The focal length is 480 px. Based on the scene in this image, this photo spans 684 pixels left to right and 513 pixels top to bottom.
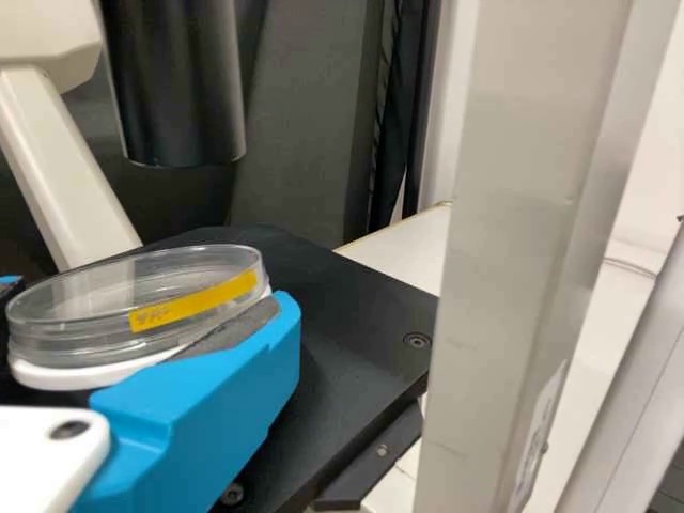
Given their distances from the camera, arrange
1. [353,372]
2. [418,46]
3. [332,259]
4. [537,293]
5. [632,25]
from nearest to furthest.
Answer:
[632,25], [537,293], [353,372], [332,259], [418,46]

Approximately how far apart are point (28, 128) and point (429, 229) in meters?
0.621

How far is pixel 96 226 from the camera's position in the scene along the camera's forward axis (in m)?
0.299

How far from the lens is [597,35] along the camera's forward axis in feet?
0.237

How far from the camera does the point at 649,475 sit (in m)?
0.134

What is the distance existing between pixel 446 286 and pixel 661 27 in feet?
0.208

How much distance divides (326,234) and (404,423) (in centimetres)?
85.6

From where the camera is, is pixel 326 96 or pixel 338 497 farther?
pixel 326 96

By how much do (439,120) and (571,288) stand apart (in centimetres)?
83.9

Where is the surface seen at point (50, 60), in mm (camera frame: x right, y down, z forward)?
(-188, -127, 312)

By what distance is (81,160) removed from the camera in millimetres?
306

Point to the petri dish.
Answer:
(118, 322)

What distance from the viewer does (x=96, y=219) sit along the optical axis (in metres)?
0.300

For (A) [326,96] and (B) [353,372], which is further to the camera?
(A) [326,96]

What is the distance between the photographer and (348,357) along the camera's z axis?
0.696 ft

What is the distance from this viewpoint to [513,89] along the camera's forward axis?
0.084m

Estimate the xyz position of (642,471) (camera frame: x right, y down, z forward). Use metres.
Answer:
(0.084, 0.060, 0.135)

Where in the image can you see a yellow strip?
(193,301)

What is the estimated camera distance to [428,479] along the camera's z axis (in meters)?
0.134
